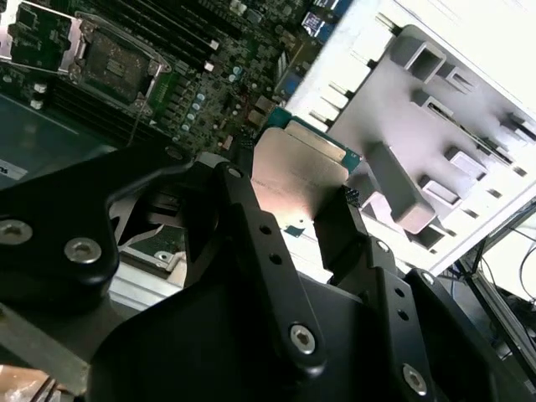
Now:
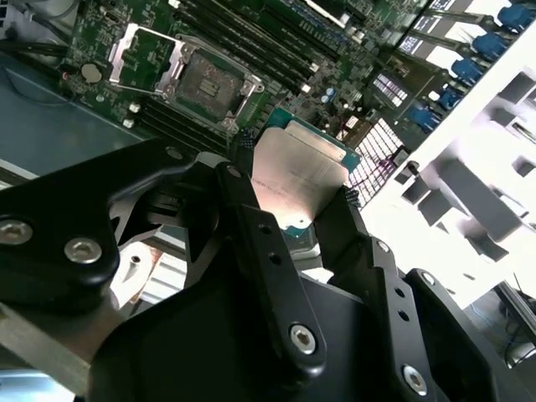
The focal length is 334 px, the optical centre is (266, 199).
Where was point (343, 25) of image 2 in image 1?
out of view
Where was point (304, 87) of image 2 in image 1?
[207, 65]
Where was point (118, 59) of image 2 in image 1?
[5, 35]
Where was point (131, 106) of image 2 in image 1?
[36, 86]
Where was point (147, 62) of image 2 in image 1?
[50, 41]
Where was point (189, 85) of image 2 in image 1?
[96, 65]
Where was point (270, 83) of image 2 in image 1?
[177, 63]
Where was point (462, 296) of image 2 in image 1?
hidden
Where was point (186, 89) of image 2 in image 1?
[93, 69]
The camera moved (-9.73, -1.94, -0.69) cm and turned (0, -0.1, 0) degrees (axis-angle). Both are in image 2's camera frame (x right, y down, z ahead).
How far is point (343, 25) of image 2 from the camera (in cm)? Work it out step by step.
Same point in image 1: out of view, so can't triangulate
Depth by eye ≈ 26.6 cm
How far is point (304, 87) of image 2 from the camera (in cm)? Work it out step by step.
Same point in image 1: (207, 65)
Lens distortion: small
With the camera's turn undone = (207, 65) rotated by (0, 0.1, 0) degrees = (208, 65)
Disparity in x = 208 - 304 = -96 px
Pixels from centre = 208 - 266 = -58 px
Depth = (focal length * move right - pixels from centre * move ahead) / disparity = (334 * (-9.73) - (-58) * (-0.69)) / (-96) = (-3249.82 - 40.02) / (-96) = -3289.84 / (-96) = 34.3 cm
